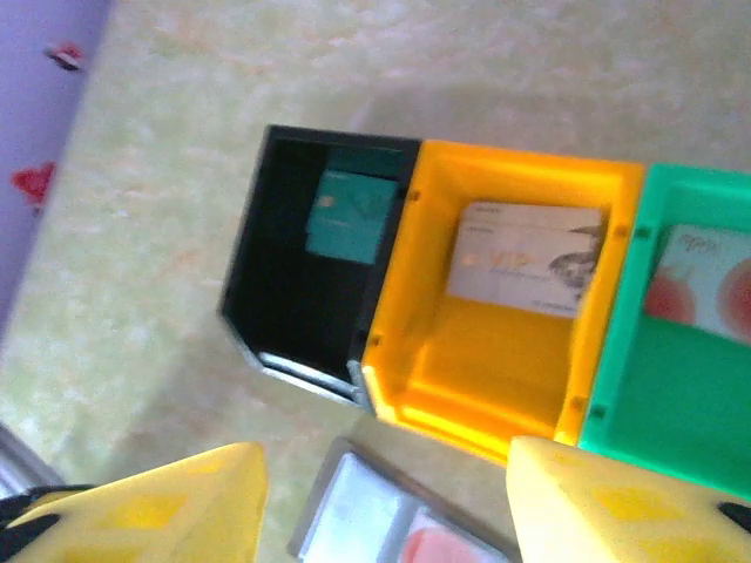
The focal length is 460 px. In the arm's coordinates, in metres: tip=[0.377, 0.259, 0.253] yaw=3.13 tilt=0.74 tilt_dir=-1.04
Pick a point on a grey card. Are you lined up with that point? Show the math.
Grey card: at (528, 260)
Going straight down, the gripper lands at: (540, 393)
Offset right in the picture ≈ 0.001 m
Offset up in the picture ≈ 0.086 m
Picture right, in the arm's axes = (cos(yaw), sin(yaw)) = (cos(3.13), sin(3.13)) = (-1.000, 0.012)
Picture up, in the arm's axes = (-sin(yaw), cos(yaw)) = (-0.012, -1.000)
Move = offset right × picture right + offset up × picture up = 0.001 × (-1.000, 0.012) + 0.086 × (-0.012, -1.000) = (-0.002, -0.086) m
Target = tip + move = (0.377, 0.259) + (-0.002, -0.086) = (0.375, 0.173) m
Length of the move = √((-0.002)² + (-0.086)²) = 0.086 m
Lined up (within 0.02 m)? 0.086 ≥ 0.02, so no
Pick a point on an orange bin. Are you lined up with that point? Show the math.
Orange bin: at (469, 387)
Going straight down, the gripper lands at: (540, 393)
Offset right in the picture ≈ -0.046 m
Offset up in the picture ≈ 0.003 m
Picture right, in the arm's axes = (cos(yaw), sin(yaw)) = (cos(3.13), sin(3.13)) = (-1.000, 0.012)
Picture up, in the arm's axes = (-sin(yaw), cos(yaw)) = (-0.012, -1.000)
Move = offset right × picture right + offset up × picture up = -0.046 × (-1.000, 0.012) + 0.003 × (-0.012, -1.000) = (0.046, -0.004) m
Target = tip + move = (0.377, 0.259) + (0.046, -0.004) = (0.423, 0.255) m
Length of the move = √(0.046² + (-0.004)²) = 0.046 m
Lined up (within 0.02 m)? 0.046 ≥ 0.02, so no
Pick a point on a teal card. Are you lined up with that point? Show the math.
Teal card: at (350, 217)
Going straight down, the gripper lands at: (540, 393)
Offset right in the picture ≈ -0.131 m
Offset up in the picture ≈ 0.136 m
Picture right, in the arm's axes = (cos(yaw), sin(yaw)) = (cos(3.13), sin(3.13)) = (-1.000, 0.012)
Picture up, in the arm's axes = (-sin(yaw), cos(yaw)) = (-0.012, -1.000)
Move = offset right × picture right + offset up × picture up = -0.131 × (-1.000, 0.012) + 0.136 × (-0.012, -1.000) = (0.129, -0.138) m
Target = tip + move = (0.377, 0.259) + (0.129, -0.138) = (0.506, 0.121) m
Length of the move = √(0.129² + (-0.138)²) = 0.189 m
Lined up (within 0.02 m)? 0.189 ≥ 0.02, so no
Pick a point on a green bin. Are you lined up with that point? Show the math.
Green bin: at (669, 399)
Going straight down, the gripper lands at: (540, 393)
Offset right in the picture ≈ 0.072 m
Offset up in the picture ≈ -0.004 m
Picture right, in the arm's axes = (cos(yaw), sin(yaw)) = (cos(3.13), sin(3.13)) = (-1.000, 0.012)
Picture up, in the arm's axes = (-sin(yaw), cos(yaw)) = (-0.012, -1.000)
Move = offset right × picture right + offset up × picture up = 0.072 × (-1.000, 0.012) + (-0.004) × (-0.012, -1.000) = (-0.072, 0.005) m
Target = tip + move = (0.377, 0.259) + (-0.072, 0.005) = (0.305, 0.264) m
Length of the move = √((-0.072)² + 0.005²) = 0.072 m
Lined up (within 0.02 m)? 0.072 ≥ 0.02, so no
